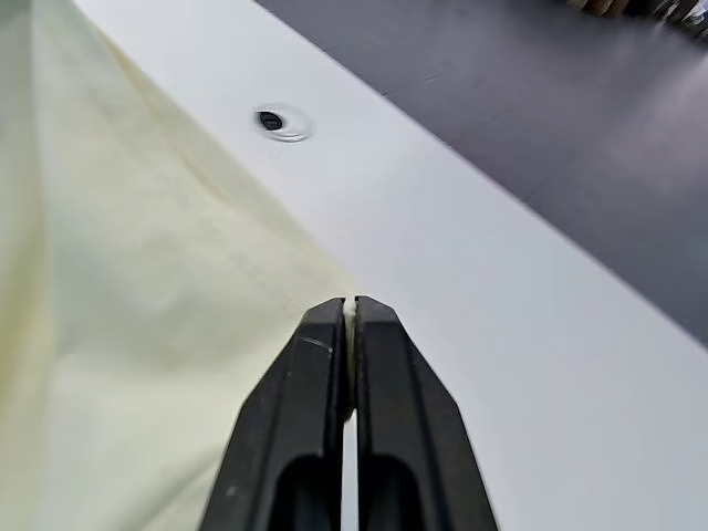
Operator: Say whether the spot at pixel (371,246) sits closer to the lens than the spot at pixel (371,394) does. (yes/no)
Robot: No
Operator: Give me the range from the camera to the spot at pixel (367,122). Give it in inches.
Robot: 14
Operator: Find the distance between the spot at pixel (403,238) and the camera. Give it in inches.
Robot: 11
